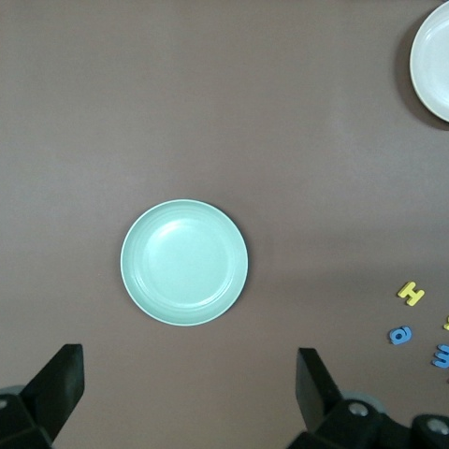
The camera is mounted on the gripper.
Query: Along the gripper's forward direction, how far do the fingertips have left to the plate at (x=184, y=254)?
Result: 0.425 m
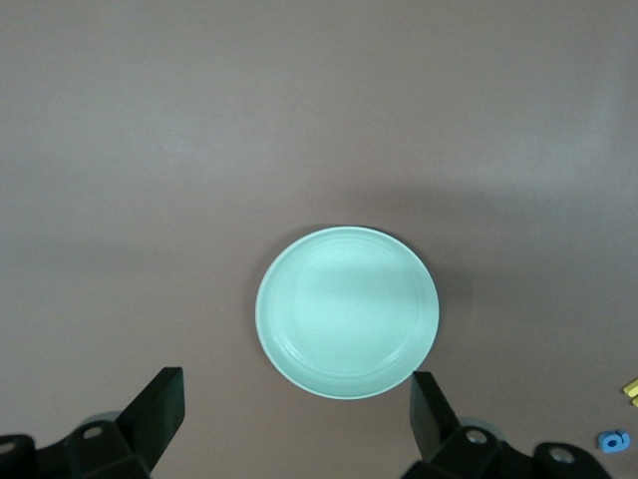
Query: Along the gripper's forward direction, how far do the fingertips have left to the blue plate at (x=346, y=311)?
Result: 0.279 m
